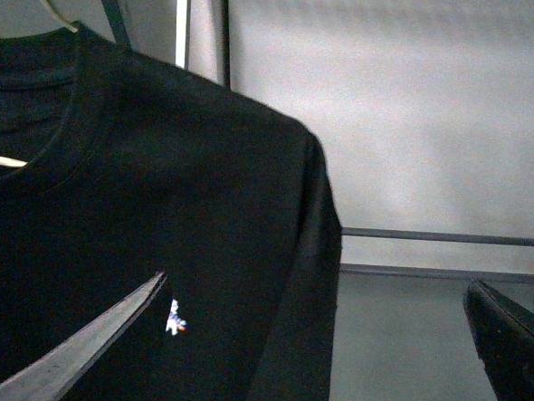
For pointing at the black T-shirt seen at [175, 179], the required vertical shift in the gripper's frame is down.
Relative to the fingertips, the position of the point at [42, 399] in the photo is lower.
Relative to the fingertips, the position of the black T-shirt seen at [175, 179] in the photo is higher.
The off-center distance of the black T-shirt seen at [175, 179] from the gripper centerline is 8.0 cm to the left.
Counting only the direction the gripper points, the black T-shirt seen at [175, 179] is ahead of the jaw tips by 13.9 cm.
